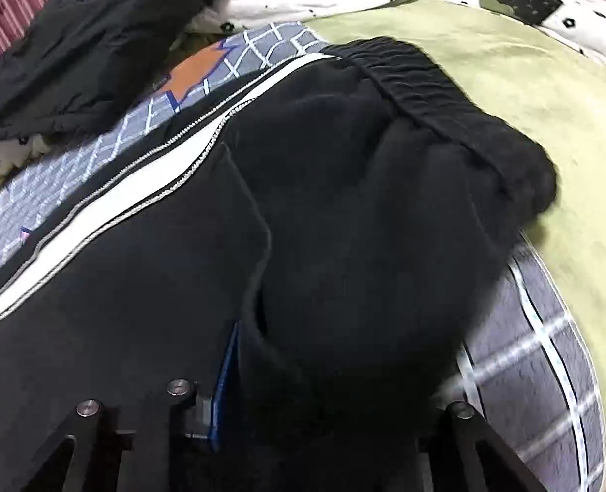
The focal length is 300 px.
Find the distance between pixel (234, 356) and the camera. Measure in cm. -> About 11 cm.
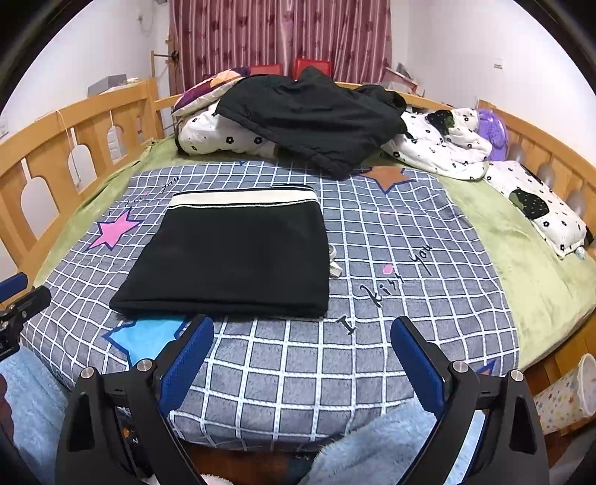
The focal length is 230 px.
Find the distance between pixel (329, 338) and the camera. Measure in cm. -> About 27 cm.
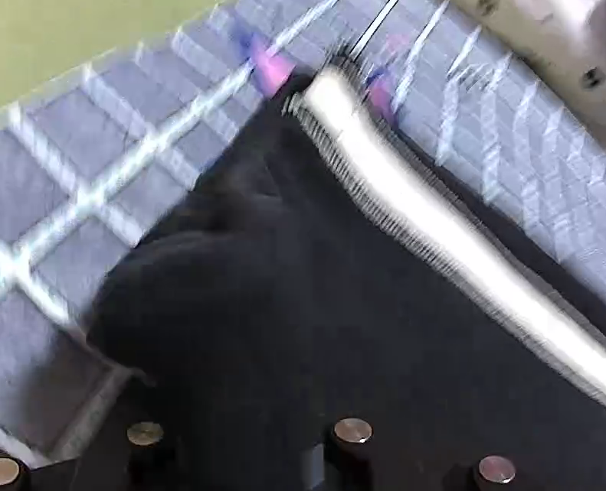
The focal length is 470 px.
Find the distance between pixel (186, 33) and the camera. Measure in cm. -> About 20 cm.
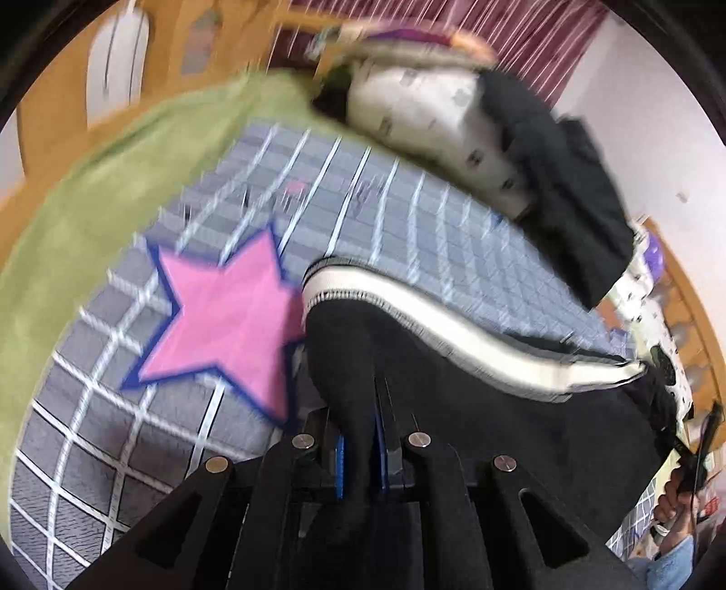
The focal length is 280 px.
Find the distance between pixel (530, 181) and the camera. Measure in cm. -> About 41 cm.
